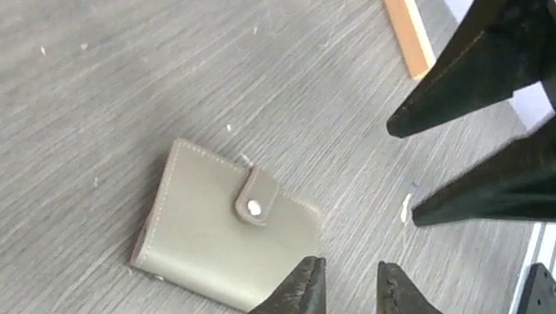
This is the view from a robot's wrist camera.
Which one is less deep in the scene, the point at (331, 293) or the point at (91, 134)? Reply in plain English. It's the point at (91, 134).
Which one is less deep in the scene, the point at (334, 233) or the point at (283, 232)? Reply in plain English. It's the point at (283, 232).
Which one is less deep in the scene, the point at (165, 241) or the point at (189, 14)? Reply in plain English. It's the point at (165, 241).
